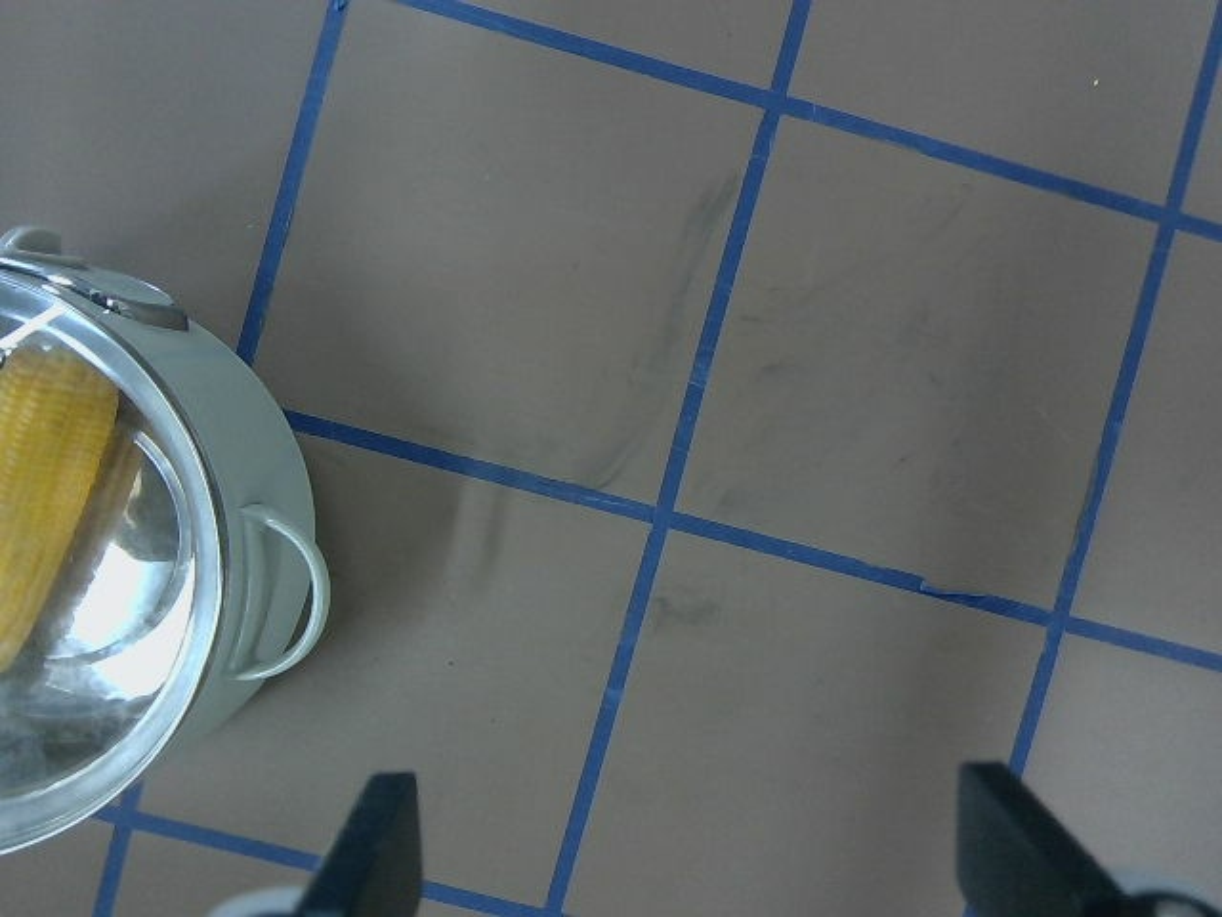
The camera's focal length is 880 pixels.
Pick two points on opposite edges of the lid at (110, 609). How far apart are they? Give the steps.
True size ≈ 20.0 cm
Opposite edges: (110, 304), (110, 797)
Apparent size = 797 − 304 = 493 px
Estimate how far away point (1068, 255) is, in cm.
49.6
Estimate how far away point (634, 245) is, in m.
0.49
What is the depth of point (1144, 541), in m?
0.51
